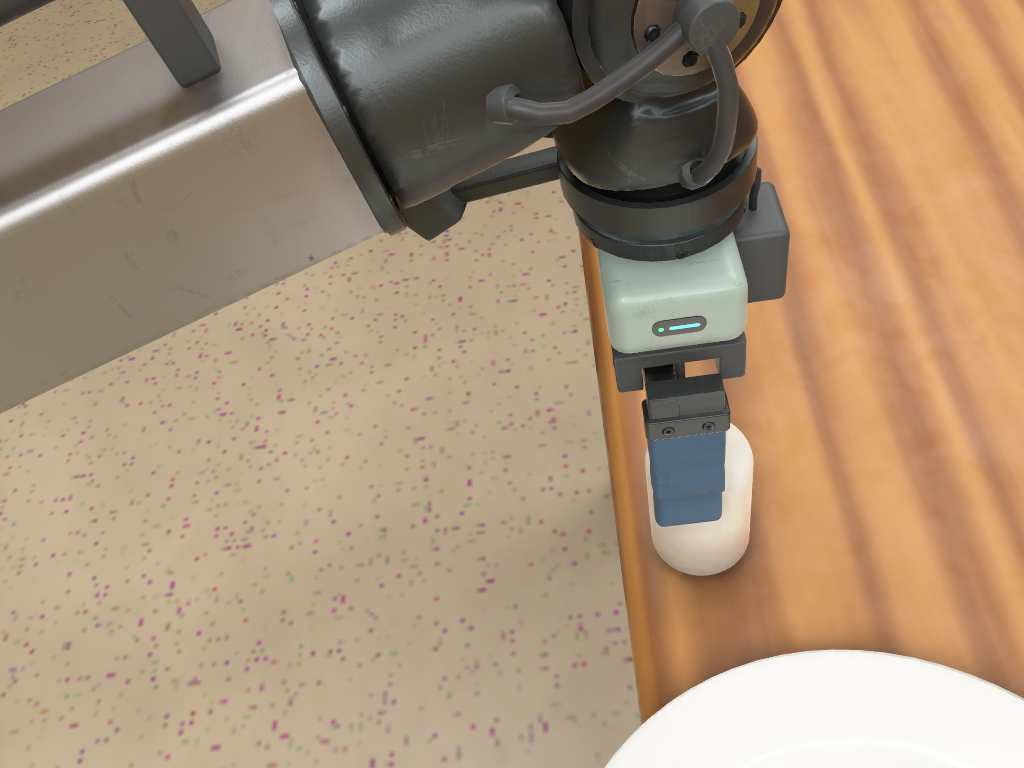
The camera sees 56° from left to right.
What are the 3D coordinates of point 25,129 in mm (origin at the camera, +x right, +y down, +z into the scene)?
(-137, -72, 273)

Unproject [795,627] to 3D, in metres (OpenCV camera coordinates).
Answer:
(0.137, 0.118, 0.468)

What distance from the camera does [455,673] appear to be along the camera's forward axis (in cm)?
138.4

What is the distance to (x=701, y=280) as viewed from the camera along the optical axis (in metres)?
0.33

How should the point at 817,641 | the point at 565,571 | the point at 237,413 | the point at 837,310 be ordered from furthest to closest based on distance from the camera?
the point at 237,413 → the point at 565,571 → the point at 837,310 → the point at 817,641

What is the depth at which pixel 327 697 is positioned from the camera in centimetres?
139.2

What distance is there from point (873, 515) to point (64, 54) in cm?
284.8

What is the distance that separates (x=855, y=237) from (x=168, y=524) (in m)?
1.33

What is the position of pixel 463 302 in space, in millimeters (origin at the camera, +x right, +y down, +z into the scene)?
(-93, -156, 1858)

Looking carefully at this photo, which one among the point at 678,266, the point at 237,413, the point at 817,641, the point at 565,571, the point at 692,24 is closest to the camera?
the point at 692,24

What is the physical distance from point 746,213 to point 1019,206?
354 mm

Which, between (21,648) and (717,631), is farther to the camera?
(21,648)

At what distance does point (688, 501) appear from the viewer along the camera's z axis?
16.14 inches

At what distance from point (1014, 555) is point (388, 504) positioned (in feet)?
3.96

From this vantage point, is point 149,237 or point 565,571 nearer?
point 149,237

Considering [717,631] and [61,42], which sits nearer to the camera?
[717,631]

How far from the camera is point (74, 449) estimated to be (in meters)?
1.77

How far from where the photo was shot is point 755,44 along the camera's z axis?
0.29m

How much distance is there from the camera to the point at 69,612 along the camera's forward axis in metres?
1.55

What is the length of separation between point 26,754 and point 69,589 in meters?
0.27

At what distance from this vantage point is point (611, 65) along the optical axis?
274 mm

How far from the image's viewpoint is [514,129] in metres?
0.28

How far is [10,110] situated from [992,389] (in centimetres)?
49.1
